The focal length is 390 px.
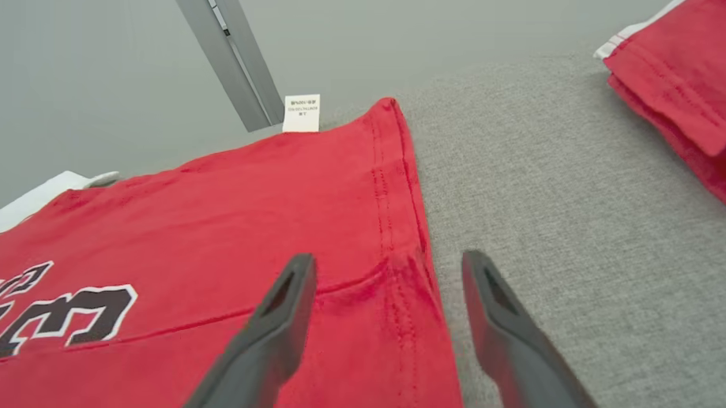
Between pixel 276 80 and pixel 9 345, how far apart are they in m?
0.505

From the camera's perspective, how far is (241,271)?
18.8cm

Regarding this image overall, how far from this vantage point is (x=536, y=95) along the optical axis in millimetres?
252

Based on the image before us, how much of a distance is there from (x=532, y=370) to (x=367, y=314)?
8.6 cm

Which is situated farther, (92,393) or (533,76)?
(533,76)

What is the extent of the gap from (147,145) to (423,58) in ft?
1.561

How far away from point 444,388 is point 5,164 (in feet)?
2.814

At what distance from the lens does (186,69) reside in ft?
1.969

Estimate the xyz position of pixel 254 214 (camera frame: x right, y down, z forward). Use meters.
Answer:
(-0.062, 0.006, 0.223)

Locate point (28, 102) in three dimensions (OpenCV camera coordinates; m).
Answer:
(-0.522, -0.159, 0.613)

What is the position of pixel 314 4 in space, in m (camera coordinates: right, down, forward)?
(-0.069, -0.278, 0.560)

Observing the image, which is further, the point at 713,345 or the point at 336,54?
the point at 336,54

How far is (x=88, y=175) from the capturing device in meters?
0.694

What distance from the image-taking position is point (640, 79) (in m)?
0.193

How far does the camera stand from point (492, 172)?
200mm

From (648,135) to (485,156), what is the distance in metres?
0.079

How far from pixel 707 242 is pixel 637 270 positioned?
0.029 m

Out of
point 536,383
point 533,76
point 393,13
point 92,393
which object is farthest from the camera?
point 393,13

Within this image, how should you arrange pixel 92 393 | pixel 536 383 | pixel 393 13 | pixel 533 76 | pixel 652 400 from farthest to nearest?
pixel 393 13 > pixel 533 76 > pixel 92 393 > pixel 652 400 > pixel 536 383

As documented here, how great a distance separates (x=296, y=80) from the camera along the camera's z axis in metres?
0.622

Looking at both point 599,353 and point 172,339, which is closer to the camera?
point 599,353

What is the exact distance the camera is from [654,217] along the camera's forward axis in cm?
15.2

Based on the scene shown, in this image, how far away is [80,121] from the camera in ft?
2.085
